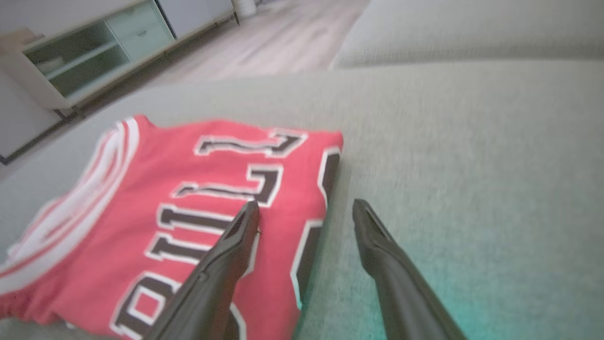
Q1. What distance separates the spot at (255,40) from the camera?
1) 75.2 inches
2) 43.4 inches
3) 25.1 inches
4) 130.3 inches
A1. 1)

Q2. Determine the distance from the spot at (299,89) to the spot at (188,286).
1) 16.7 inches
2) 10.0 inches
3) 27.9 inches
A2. 2)

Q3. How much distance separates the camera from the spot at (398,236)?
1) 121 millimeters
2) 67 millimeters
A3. 1)

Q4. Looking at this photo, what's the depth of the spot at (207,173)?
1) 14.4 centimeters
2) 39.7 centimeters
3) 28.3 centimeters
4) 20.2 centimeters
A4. 1)

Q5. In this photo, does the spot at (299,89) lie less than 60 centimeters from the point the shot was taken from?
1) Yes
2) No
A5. 1)

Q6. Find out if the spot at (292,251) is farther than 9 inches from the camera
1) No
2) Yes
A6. 1)

